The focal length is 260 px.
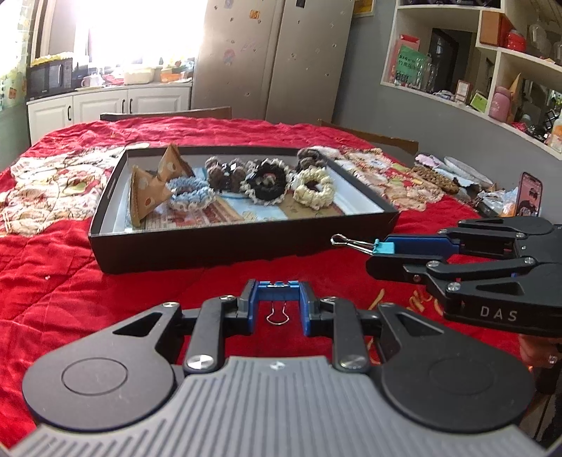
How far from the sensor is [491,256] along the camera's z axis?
0.476 ft

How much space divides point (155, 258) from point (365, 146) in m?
0.640

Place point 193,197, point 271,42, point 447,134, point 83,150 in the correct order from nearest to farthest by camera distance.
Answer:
point 193,197
point 83,150
point 447,134
point 271,42

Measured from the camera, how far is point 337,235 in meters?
0.260

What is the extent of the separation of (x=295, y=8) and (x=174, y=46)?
1.103 m

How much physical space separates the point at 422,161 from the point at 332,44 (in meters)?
1.104

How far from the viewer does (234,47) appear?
3.996 feet

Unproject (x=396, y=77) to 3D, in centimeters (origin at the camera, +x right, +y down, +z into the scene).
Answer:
(63.8, -78.7, 115.5)

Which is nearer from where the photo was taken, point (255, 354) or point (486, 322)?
point (486, 322)

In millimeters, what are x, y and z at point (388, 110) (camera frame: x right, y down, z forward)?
(605, -621, 1258)

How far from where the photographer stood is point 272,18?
3.830 ft

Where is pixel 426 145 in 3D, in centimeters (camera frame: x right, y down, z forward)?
(69.5, -36.6, 105.2)

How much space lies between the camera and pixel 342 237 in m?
0.262

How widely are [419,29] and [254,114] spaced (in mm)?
1183

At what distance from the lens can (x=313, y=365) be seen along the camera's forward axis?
5.9 cm

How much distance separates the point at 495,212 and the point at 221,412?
0.717 meters

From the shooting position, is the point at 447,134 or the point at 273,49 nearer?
the point at 447,134

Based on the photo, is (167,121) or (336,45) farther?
(336,45)

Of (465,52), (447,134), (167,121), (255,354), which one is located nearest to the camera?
(255,354)

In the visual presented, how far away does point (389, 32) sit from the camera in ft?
3.689

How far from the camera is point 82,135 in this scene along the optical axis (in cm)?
46.1

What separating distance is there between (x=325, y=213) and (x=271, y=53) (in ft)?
4.537

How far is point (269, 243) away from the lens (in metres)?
0.234
